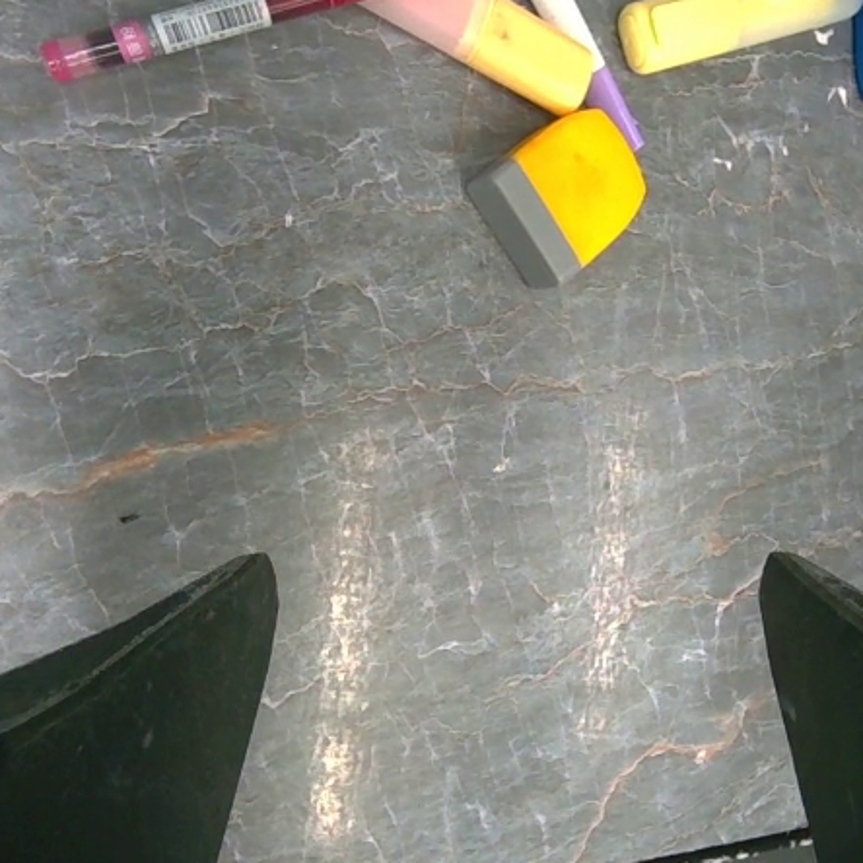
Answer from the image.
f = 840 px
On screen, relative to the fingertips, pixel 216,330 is higher.
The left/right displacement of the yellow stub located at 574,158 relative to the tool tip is 2 centimetres to the right.
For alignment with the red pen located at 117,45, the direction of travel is left.
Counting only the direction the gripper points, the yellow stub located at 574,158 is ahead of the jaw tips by 17 centimetres.
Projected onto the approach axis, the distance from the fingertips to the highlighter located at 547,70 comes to 19 centimetres.
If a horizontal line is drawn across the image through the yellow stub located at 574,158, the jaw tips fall below it.
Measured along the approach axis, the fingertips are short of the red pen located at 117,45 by 14 centimetres.
